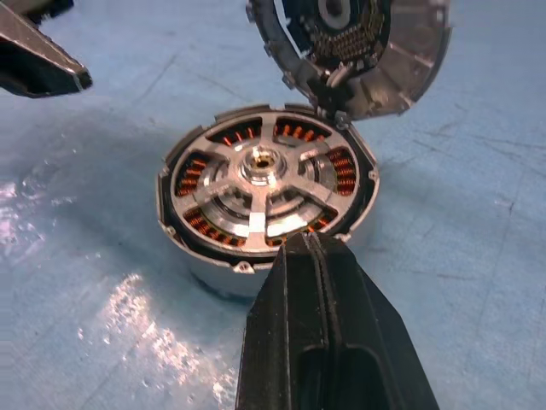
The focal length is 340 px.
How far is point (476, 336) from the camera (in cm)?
12.4
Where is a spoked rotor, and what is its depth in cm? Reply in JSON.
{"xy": [260, 171], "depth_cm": 14.1}
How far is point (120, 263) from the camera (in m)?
0.16
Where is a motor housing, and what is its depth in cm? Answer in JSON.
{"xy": [265, 192], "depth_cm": 13.7}
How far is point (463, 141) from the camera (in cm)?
18.6
